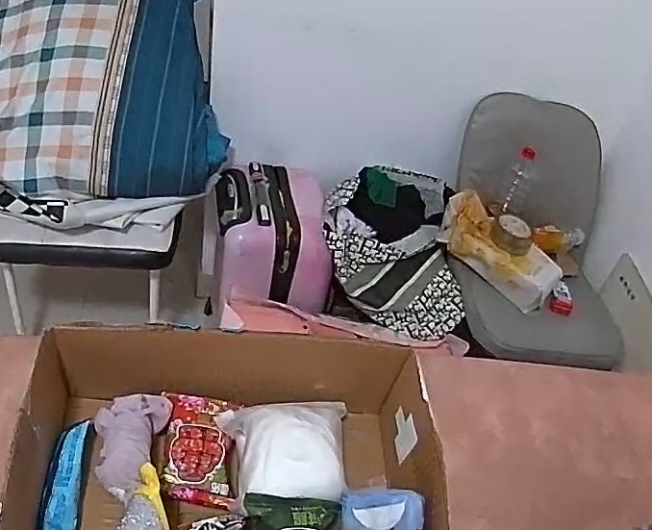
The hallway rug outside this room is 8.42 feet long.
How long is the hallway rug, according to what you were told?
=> 8.42 feet
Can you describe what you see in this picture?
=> An open box holding several packages and other items sits in front of a pink suitcase, a patterned bag full of clothes and a grey chair with assorted things on its seat.
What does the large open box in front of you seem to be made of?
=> It seems to be made of brown cardboard.
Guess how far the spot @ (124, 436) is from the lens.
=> around 48.0 centimetres
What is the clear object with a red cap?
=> It is a clear plastic bottle.
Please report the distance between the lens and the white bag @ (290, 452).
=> around 48.7 centimetres
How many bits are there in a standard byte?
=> Eight bits
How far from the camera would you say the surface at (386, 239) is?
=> around 132.9 centimetres
